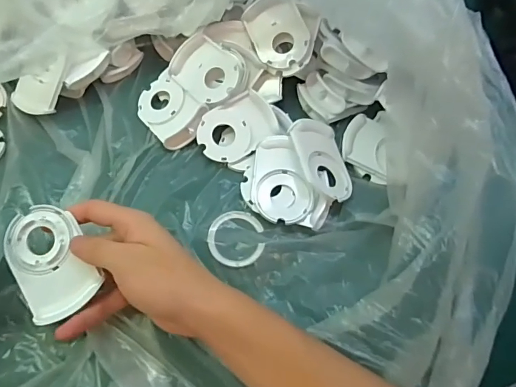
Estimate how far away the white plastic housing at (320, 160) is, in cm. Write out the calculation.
Endpoints: (306, 118), (338, 202)
Actual size: about 8.6 cm
Size in pixels = sqrt((338 - 306)^2 + (202 - 118)^2) = 90 px
Focal length: about 420 px
Depth = focal length * actual size / size in pixels = 420 * 8.6 / 90 = 40.1 cm
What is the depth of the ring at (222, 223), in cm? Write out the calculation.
Endpoints: (207, 242), (265, 243)
Actual size: about 5.2 cm
Size in pixels = sqrt((265 - 207)^2 + (243 - 242)^2) = 58 px
Depth = focal length * actual size / size in pixels = 420 * 5.2 / 58 = 37.7 cm
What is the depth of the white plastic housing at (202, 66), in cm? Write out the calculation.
Endpoints: (175, 53), (226, 98)
Actual size: about 7.3 cm
Size in pixels = sqrt((226 - 175)^2 + (98 - 53)^2) = 68 px
Depth = focal length * actual size / size in pixels = 420 * 7.3 / 68 = 45.1 cm
